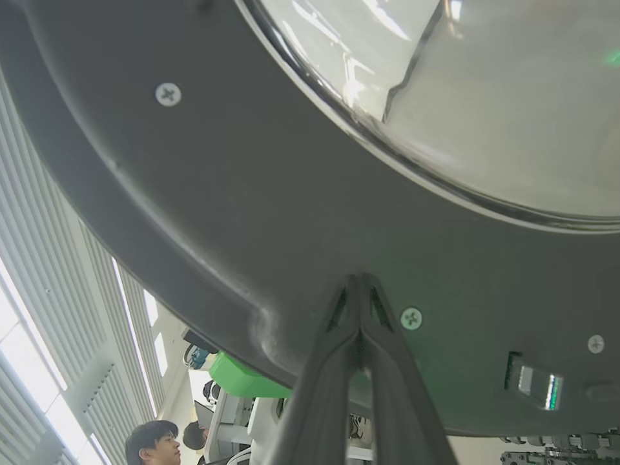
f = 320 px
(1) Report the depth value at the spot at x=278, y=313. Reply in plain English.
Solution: 11.2 cm or so.
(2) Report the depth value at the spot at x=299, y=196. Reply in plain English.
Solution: 11.3 cm or so.
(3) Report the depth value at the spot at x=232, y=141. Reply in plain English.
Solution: 11.6 cm or so.
